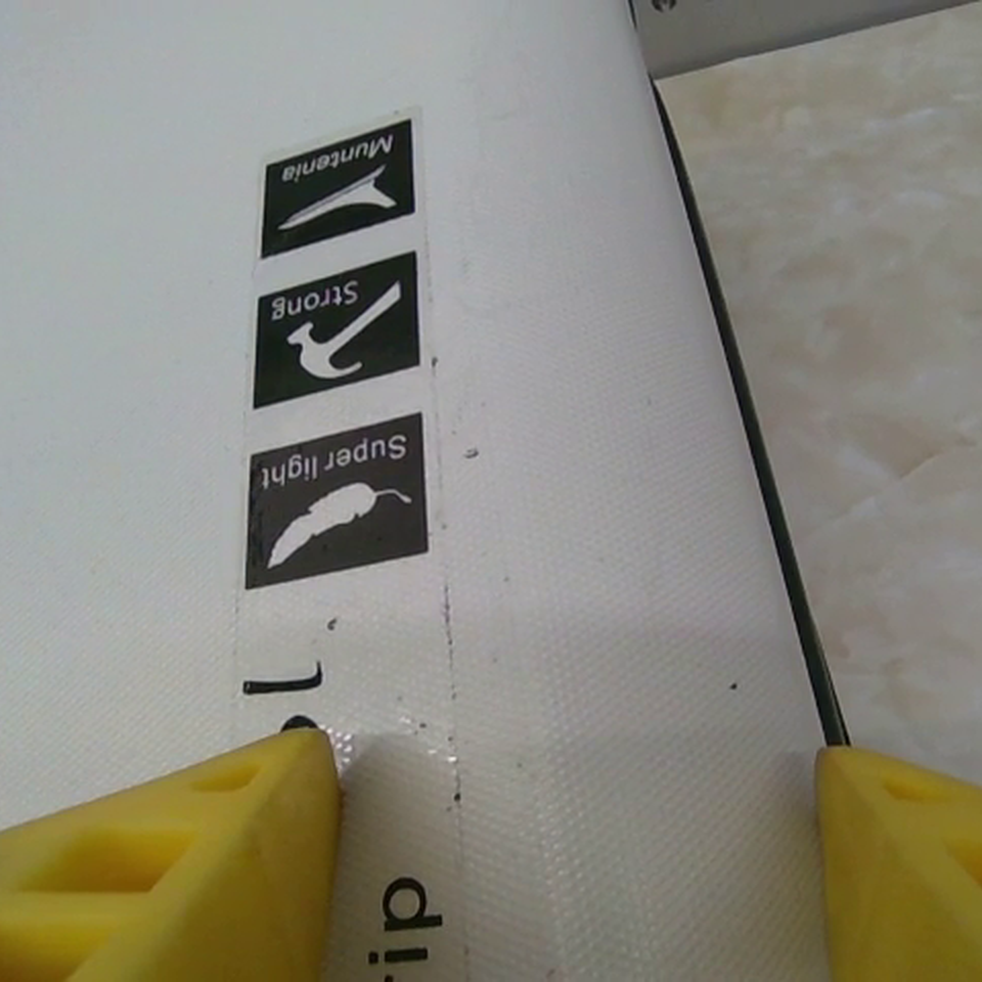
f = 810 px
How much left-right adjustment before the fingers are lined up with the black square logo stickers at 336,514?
left by 3.4 cm
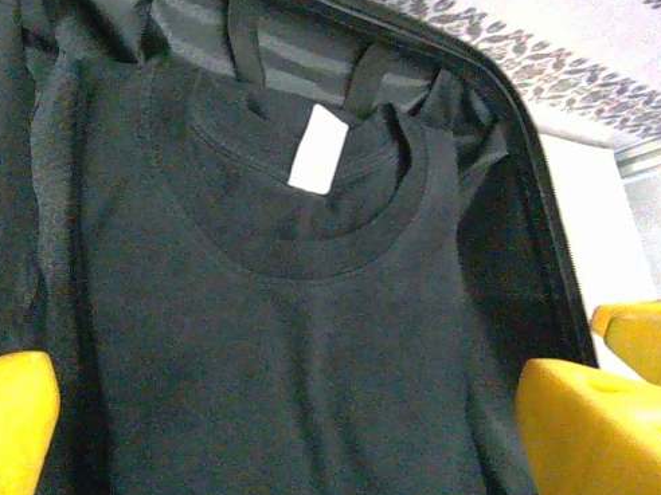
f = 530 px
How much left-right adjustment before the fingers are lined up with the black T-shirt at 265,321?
left by 1.0 cm
